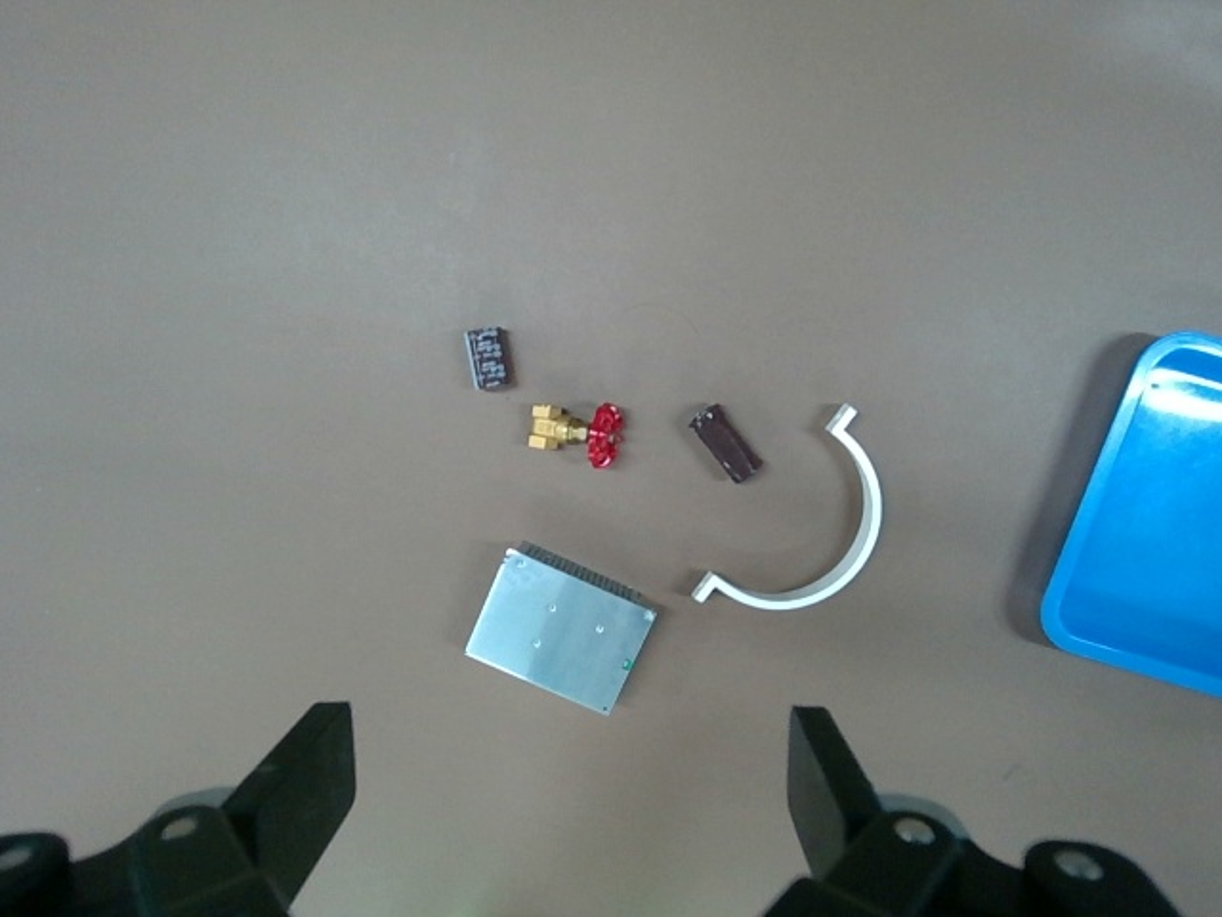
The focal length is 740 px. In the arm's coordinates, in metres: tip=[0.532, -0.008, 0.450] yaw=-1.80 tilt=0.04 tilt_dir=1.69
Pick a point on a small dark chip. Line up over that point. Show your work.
Small dark chip: pixel (711, 425)
Going straight down, the gripper lands at: (627, 484)
Gap right in the image ~ 0.067 m
Gap up in the image ~ 0.050 m
Image right, in the arm's axes = (cos(yaw), sin(yaw)) = (cos(-1.80), sin(-1.80)) = (-0.227, -0.974)
Image up, in the arm's axes = (-sin(yaw), cos(yaw)) = (0.974, -0.227)
Move = gap right * image right + gap up * image up = 0.067 * (-0.227, -0.974) + 0.050 * (0.974, -0.227) = (0.033, -0.077) m
Goal = tip + move = (0.532, -0.008) + (0.033, -0.077) = (0.565, -0.085) m
Length of the move = sqrt(0.033**2 + (-0.077)**2) = 0.084 m
Lined up to begin with (within 0.02 m)? 0.084 >= 0.02, so no
